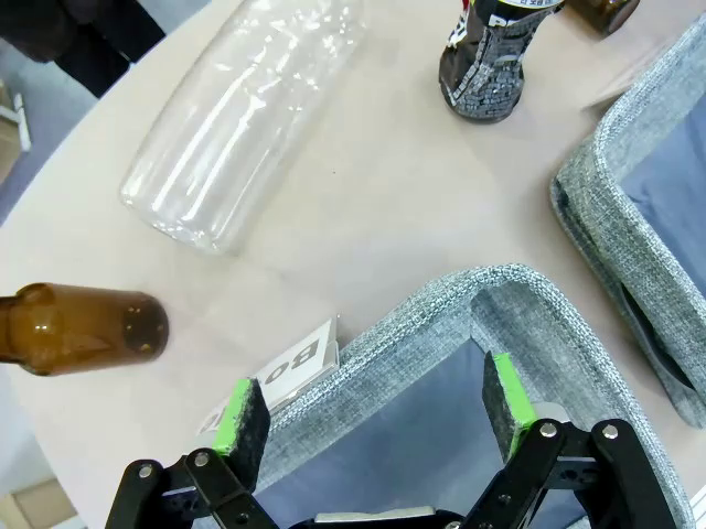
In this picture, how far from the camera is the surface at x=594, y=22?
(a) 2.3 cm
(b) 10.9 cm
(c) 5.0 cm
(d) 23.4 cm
(d)
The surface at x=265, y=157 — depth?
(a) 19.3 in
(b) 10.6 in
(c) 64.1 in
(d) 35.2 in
(b)
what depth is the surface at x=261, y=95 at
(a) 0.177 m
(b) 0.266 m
(b)
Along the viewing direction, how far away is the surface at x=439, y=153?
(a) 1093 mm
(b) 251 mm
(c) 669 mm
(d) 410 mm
(b)
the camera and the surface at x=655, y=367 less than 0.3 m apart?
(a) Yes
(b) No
(a)
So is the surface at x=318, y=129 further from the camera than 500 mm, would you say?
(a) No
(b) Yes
(a)
